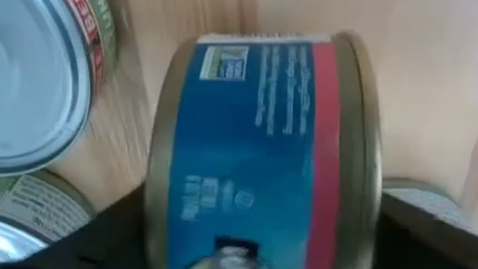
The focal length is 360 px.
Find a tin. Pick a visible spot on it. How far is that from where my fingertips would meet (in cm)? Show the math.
Where the fingertips would meet: pixel (249, 192), depth ≈ 11.0 cm
Tin: pixel (263, 182), depth ≈ 6.6 cm
Forward = object depth − fingertip depth = 6.6 − 11.0 = -4.4 cm
Right of the fingertips ≈ -0.1 cm
Down from the fingertips ≈ -0.9 cm
Straight-line distance = √(forward² + right² + down²) = √((-4.4)² + (-0.1)² + (-0.9)²) = 4.5 cm
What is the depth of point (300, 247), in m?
0.07
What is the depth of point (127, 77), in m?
0.13
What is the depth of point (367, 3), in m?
0.11
